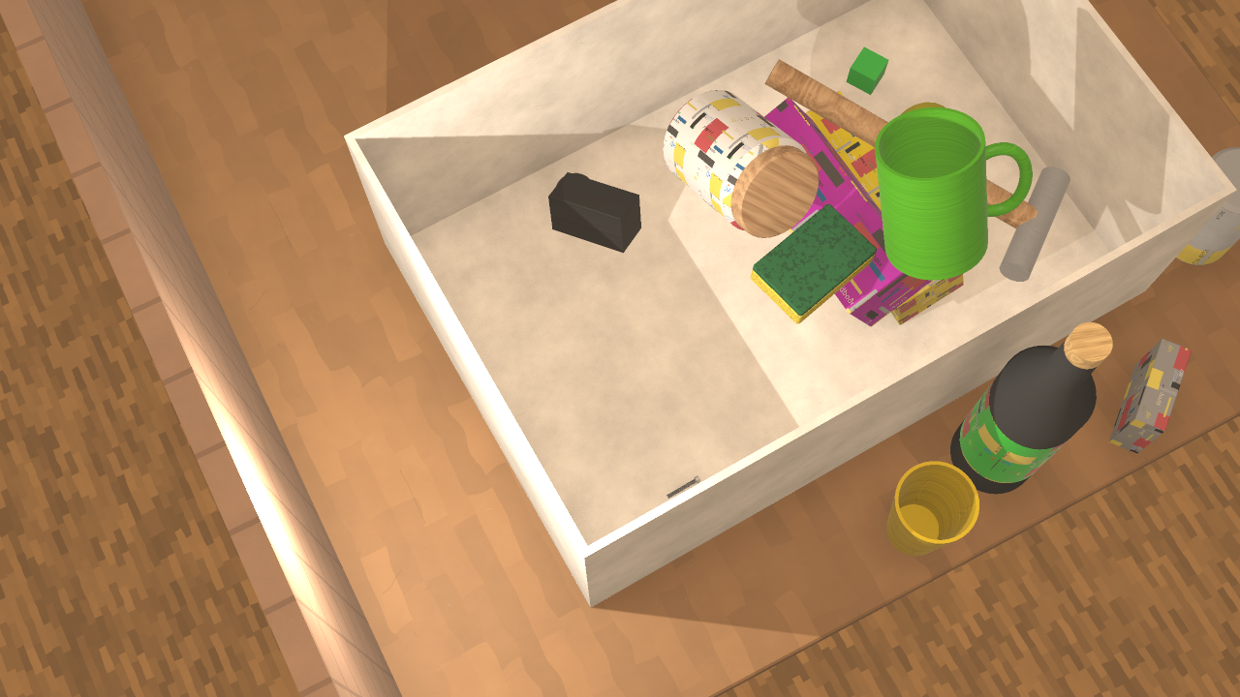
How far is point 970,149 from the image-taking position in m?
1.171

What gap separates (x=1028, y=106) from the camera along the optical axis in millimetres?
1404

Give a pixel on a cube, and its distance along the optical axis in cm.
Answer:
(867, 71), 143.3 cm

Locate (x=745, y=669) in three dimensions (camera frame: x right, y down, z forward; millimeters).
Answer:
(108, 277, 1273)

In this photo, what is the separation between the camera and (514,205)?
1417 millimetres

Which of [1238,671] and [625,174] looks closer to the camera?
[625,174]

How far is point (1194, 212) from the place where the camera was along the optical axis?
3.855ft

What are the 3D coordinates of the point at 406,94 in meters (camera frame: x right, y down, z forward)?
(-0.212, -0.252, 1.460)

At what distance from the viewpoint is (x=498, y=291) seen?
138.7cm

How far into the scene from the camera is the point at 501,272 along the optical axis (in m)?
1.394

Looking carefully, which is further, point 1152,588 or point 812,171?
point 1152,588

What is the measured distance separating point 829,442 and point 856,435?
4.6cm

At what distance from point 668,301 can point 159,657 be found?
3.925ft

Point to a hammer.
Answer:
(867,129)

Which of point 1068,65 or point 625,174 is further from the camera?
point 625,174

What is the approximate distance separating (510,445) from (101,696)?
4.089ft

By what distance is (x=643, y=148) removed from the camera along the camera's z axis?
4.713 feet

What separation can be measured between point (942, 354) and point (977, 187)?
0.434ft

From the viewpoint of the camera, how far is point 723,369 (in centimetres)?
136.1
